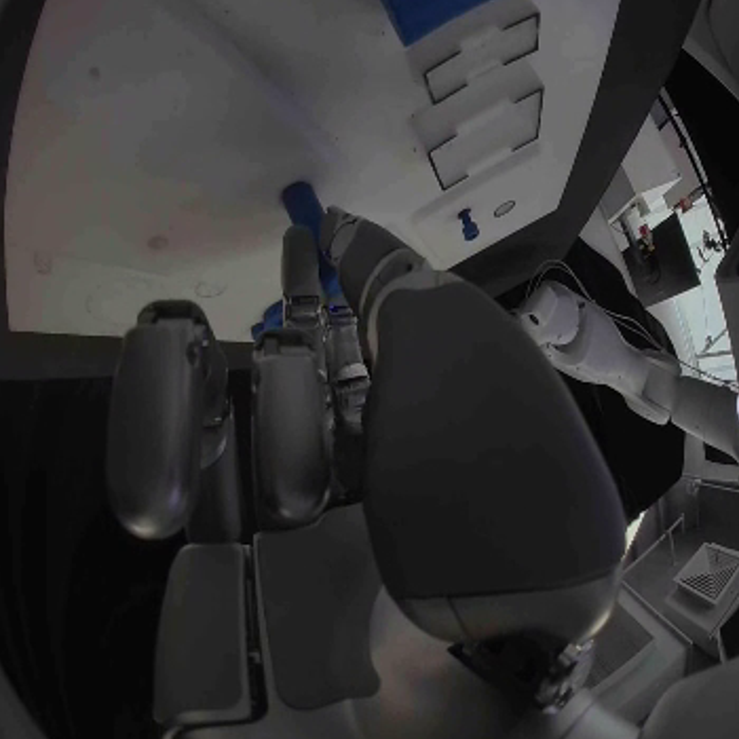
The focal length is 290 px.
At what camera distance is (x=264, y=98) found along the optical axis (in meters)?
0.078

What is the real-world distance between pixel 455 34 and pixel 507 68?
0.029 meters

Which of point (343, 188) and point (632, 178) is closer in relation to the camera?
point (343, 188)

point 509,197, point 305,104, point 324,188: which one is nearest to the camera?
point 305,104

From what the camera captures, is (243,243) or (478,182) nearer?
(243,243)

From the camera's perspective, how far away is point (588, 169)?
0.713 ft

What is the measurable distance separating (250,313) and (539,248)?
0.463 metres

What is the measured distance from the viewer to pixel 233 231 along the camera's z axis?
0.438ft

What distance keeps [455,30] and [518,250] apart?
37.9 centimetres

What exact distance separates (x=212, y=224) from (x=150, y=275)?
0.068 meters

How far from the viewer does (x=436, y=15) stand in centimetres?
5.1

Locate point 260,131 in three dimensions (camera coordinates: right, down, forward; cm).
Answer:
(-4.4, -7.2, 9.0)

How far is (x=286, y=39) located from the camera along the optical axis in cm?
6.9

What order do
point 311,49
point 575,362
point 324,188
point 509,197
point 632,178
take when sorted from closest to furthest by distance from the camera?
point 311,49, point 324,188, point 509,197, point 575,362, point 632,178

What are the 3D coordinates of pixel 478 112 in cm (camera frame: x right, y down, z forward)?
(5.1, -9.9, 10.7)

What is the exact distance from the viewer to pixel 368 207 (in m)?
0.180

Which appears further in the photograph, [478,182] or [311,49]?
[478,182]

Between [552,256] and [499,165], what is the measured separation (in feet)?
1.500

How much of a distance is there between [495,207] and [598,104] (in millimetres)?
119

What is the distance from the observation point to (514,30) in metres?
0.071

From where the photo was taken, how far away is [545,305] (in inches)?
13.96

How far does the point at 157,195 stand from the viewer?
0.090 meters

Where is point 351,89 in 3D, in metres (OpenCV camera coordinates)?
(-0.010, -0.096, 0.098)
